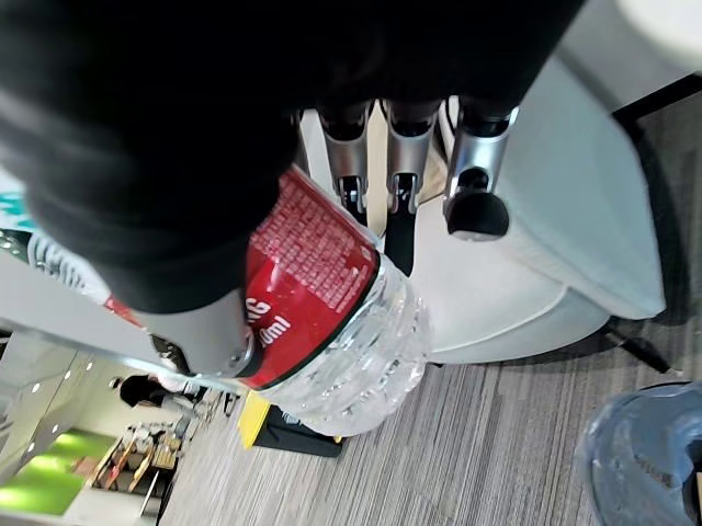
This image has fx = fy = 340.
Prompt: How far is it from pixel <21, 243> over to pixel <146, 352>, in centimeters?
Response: 163.8 cm

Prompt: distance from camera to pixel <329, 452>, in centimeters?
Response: 145.1 cm

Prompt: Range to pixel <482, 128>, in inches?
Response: 4.1 in

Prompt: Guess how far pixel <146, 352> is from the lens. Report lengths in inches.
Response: 59.2 in

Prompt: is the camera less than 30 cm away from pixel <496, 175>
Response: Yep

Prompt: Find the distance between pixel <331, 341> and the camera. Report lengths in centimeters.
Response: 9.3 cm

